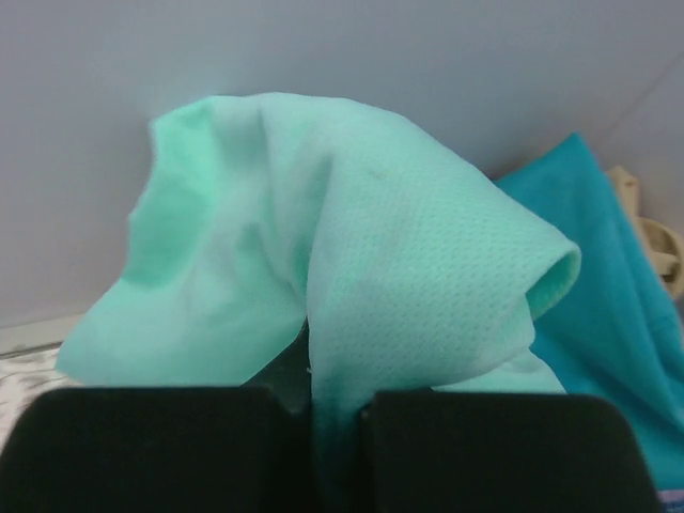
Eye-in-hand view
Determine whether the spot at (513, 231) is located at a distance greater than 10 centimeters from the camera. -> Nope.
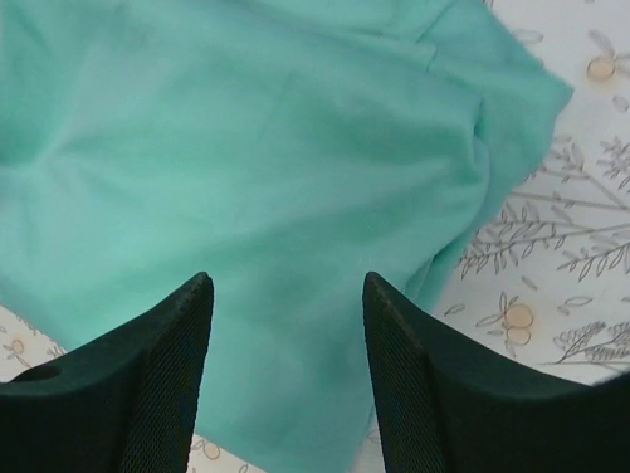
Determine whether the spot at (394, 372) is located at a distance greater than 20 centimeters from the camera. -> Nope.
